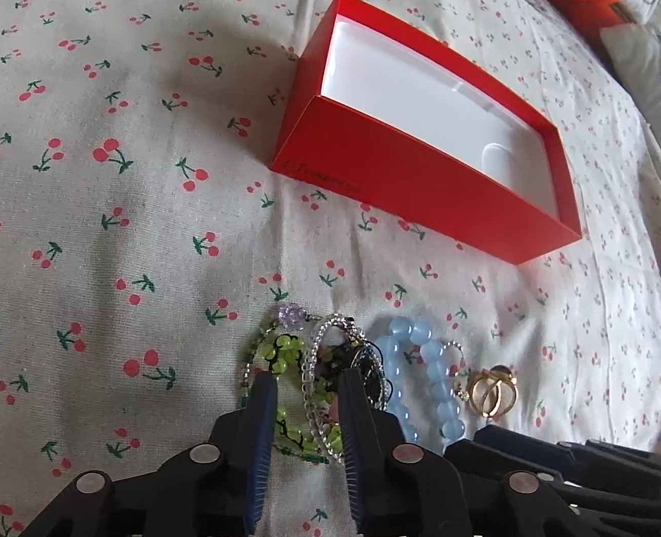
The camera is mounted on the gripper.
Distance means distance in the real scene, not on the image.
The point at [284, 423] and the point at [547, 415] are 182 mm apart.
The extra depth of the point at [507, 193] over the point at [120, 265] is 42 mm.
Along the camera's viewing axis, the point at [284, 423] is 136 mm out.
Between the point at [547, 415] and the point at [281, 398], the nearer to the camera turns out to be the point at [281, 398].
From the lens, the point at [293, 475] is about 134 mm away.
The camera is separated from the point at [414, 99] by 188 mm.
